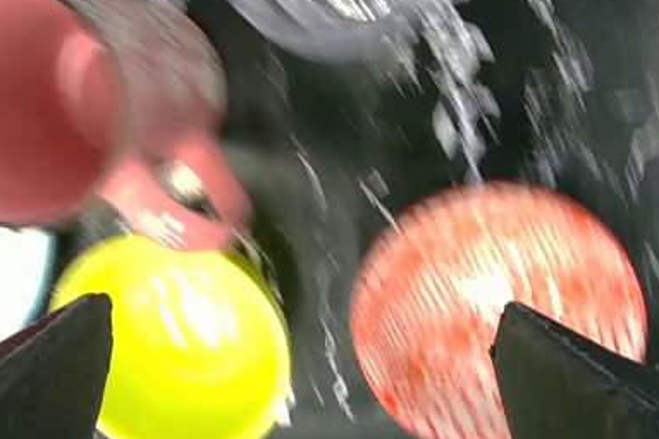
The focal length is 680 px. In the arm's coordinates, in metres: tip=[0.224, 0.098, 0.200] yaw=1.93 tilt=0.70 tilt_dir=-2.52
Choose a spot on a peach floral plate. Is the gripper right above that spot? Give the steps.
Peach floral plate: at (467, 252)
Where the gripper would land: (382, 192)
Gap right in the picture: about 0.041 m
Gap up in the picture: about -0.024 m
Picture right, in the arm's axes = (cos(yaw), sin(yaw)) = (cos(1.93), sin(1.93)) = (-0.352, 0.936)
Picture up, in the arm's axes = (-sin(yaw), cos(yaw)) = (-0.936, -0.352)
Move = gap right * picture right + gap up * picture up = 0.041 * (-0.352, 0.936) + (-0.024) * (-0.936, -0.352) = (0.008, 0.047) m
Target = tip + move = (0.224, 0.098) + (0.008, 0.047) = (0.232, 0.145) m
Distance to move = sqrt(0.008^2 + 0.047^2) = 0.048 m
Lined up (within 0.02 m)? 0.048 >= 0.02, so no
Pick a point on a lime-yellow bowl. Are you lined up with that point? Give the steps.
Lime-yellow bowl: at (200, 355)
Where the gripper would land: (382, 192)
Gap right in the picture: about -0.091 m
Gap up in the picture: about -0.086 m
Picture right, in the arm's axes = (cos(yaw), sin(yaw)) = (cos(1.93), sin(1.93)) = (-0.352, 0.936)
Picture up, in the arm's axes = (-sin(yaw), cos(yaw)) = (-0.936, -0.352)
Move = gap right * picture right + gap up * picture up = -0.091 * (-0.352, 0.936) + (-0.086) * (-0.936, -0.352) = (0.113, -0.055) m
Target = tip + move = (0.224, 0.098) + (0.113, -0.055) = (0.337, 0.043) m
Distance to move = sqrt(0.113^2 + (-0.055)^2) = 0.126 m
Lined up (within 0.02 m)? 0.126 >= 0.02, so no
